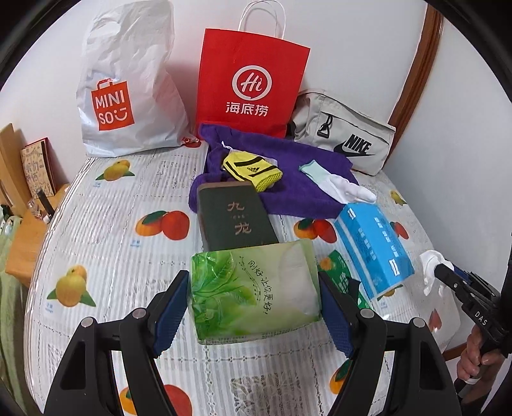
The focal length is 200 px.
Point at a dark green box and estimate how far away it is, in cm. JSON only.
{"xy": [235, 219], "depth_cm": 22.1}
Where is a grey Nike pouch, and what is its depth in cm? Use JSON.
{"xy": [345, 134], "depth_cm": 43.8}
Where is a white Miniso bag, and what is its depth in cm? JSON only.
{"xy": [124, 92], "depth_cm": 22.6}
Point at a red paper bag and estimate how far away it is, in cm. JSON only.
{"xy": [253, 80], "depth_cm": 34.0}
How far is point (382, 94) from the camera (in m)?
0.49
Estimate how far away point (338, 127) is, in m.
0.43
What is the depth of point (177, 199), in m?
0.30
